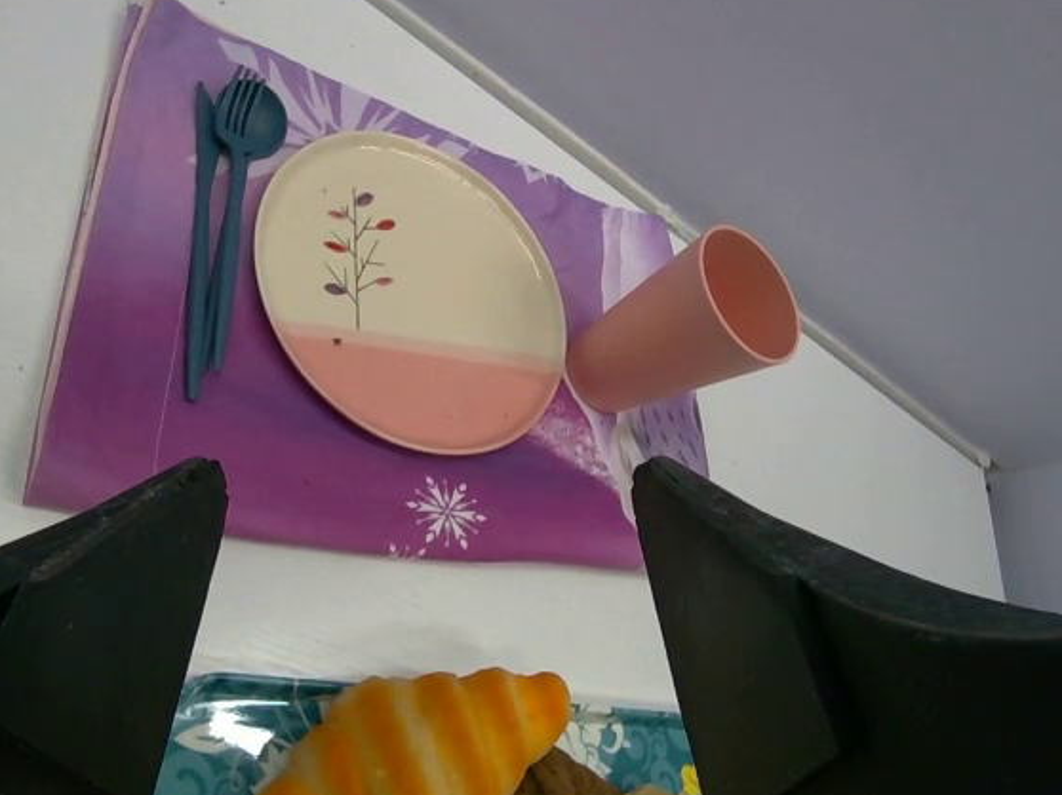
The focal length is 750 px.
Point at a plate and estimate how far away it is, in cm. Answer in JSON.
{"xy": [410, 286], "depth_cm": 44.0}
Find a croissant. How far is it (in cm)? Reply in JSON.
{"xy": [415, 763], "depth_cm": 28.1}
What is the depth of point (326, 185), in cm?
43.1
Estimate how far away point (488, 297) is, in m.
0.471
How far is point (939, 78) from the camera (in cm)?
52.4
